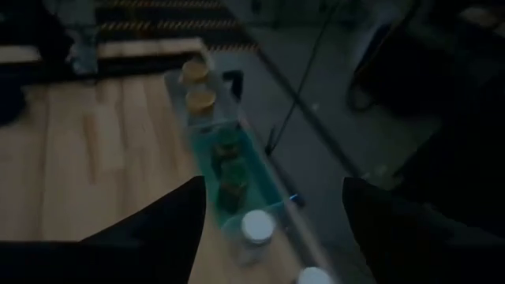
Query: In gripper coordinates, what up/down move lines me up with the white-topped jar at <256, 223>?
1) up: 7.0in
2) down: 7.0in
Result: 2)
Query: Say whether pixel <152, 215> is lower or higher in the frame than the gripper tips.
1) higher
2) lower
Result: 2)
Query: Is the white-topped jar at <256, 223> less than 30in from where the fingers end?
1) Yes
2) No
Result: 1)
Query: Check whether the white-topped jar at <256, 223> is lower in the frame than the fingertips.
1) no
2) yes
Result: 2)
